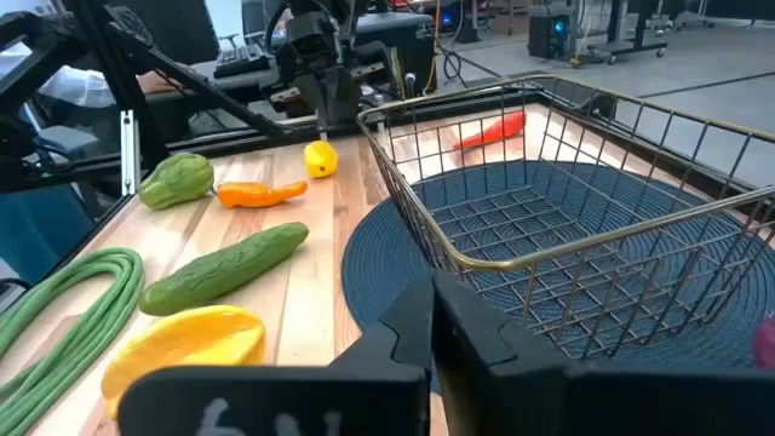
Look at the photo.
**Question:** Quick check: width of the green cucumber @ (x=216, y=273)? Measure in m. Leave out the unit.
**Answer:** 0.039

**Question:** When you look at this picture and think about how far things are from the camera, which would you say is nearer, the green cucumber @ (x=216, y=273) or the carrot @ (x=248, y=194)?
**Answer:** green cucumber

